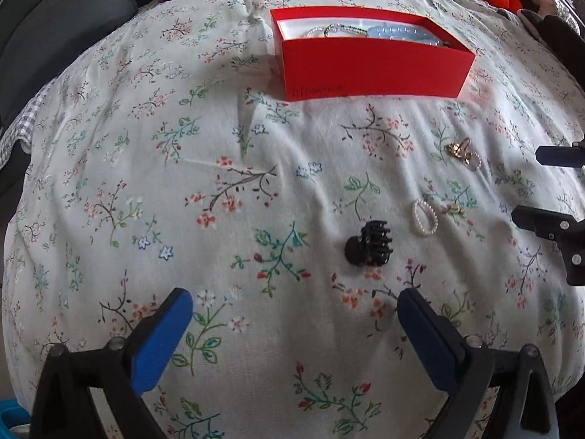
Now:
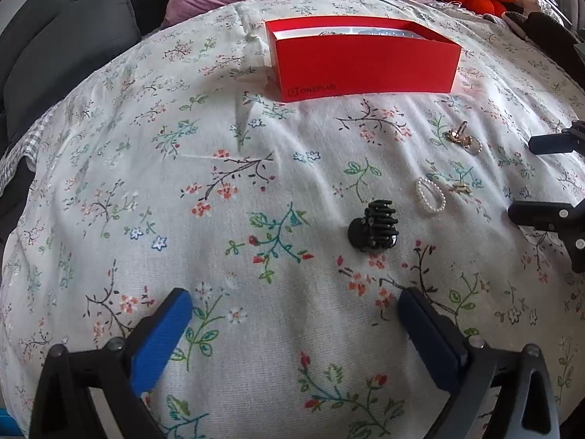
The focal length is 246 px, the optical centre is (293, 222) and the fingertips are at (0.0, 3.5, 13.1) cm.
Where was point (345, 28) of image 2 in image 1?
[355, 20]
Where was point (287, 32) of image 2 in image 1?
[294, 22]
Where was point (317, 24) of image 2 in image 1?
[326, 14]
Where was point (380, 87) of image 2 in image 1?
[386, 89]
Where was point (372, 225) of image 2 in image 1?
[368, 242]
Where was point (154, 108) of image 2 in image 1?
[152, 98]
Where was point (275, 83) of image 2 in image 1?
[278, 77]
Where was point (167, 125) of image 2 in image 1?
[168, 122]
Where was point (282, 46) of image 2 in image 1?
[289, 46]
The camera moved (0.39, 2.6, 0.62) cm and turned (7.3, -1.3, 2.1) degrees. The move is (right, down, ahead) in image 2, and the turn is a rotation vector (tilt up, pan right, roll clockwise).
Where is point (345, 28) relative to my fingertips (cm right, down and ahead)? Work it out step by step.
In image 1: (355, 20)
Lens distortion: large, but it has little effect on this depth
Corrected for the turn = (355, 20) rotated by (-7.3, 1.3, -2.1) degrees = (349, 65)
Parallax in y = 65 - 28 = 37 px
Pixels from centre = 65 - 222 = -157 px
Depth = (focal length × move down - pixels from centre × move ahead) / parallax = (246 × 2.6 - (-157) × 0.62) / 37 = (639.6 - (-97.34)) / 37 = 736.94 / 37 = 19.9 cm
Right of the camera ≈ 5.6 cm
Down from the camera ≈ -20.8 cm
Offset = (right, down, depth) - fingertips = (5.6, -20.8, 19.9) - (0.0, 3.5, 13.1) = (5.6, -24.3, 6.8) cm
Between the fingers? no
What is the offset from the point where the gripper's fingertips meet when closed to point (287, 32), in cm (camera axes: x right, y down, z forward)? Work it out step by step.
In image 1: (294, 22)
Lens distortion: large, but it has little effect on this depth
Corrected for the turn = (294, 22) rotated by (-7.3, 1.3, -2.1) degrees = (293, 69)
Parallax in y = 69 - 32 = 37 px
Pixels from centre = 69 - 222 = -153 px
Depth = (focal length × move down - pixels from centre × move ahead) / parallax = (246 × 2.6 - (-153) × 0.62) / 37 = (639.6 - (-94.86)) / 37 = 734.46 / 37 = 19.9 cm
Right of the camera ≈ -0.6 cm
Down from the camera ≈ -19.6 cm
Offset = (right, down, depth) - fingertips = (-0.6, -19.6, 19.9) - (0.0, 3.5, 13.1) = (-0.6, -23.1, 6.8) cm
Between the fingers? no
